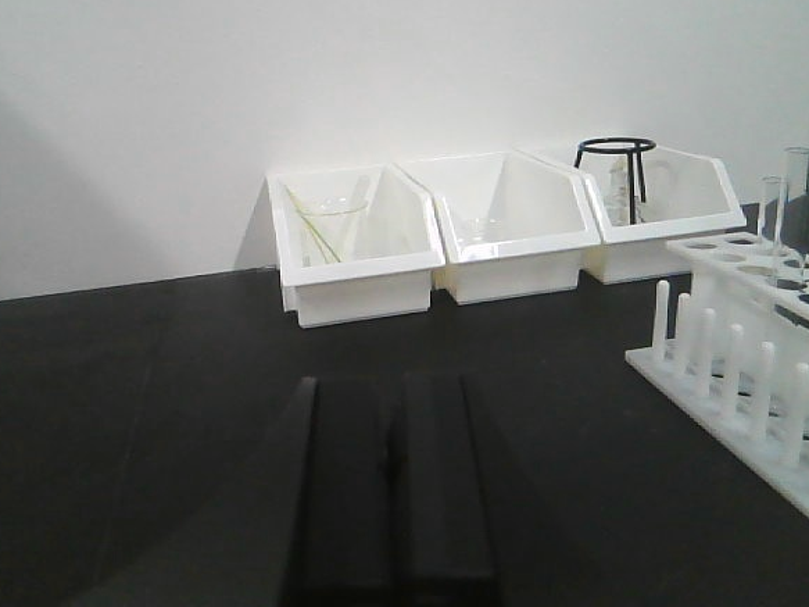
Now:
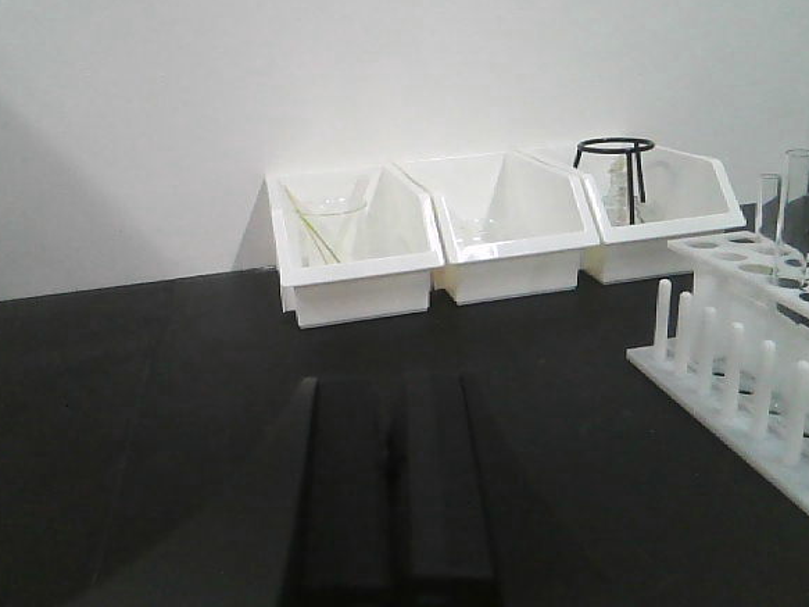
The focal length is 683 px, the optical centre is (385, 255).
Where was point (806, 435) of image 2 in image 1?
[806, 437]
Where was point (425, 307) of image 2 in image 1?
[425, 307]
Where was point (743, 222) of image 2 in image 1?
[743, 223]
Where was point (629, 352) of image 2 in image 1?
[628, 353]
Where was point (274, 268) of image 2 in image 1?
[274, 268]
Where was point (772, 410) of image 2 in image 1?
[771, 412]
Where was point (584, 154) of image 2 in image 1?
[585, 154]
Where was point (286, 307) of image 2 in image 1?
[287, 307]
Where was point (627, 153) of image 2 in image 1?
[628, 153]
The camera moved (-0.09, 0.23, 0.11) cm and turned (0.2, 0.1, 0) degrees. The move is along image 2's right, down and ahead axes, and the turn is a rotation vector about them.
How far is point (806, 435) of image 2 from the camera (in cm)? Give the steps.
In image 1: (806, 437)
Lens distortion: small
With the camera's turn undone = (806, 437) rotated by (-0.2, -0.1, 0) degrees = (805, 439)
Shift in y = 439 - 435 = 4 px, too small to triangulate
Depth by eye: about 40.7 cm
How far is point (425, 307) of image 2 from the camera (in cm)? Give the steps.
In image 1: (425, 307)
Lens distortion: small
With the camera's turn undone = (425, 307) rotated by (-0.2, -0.1, 0) degrees = (424, 309)
Shift in y = 309 - 307 = 2 px, too small to triangulate
Depth by eye: about 67.5 cm
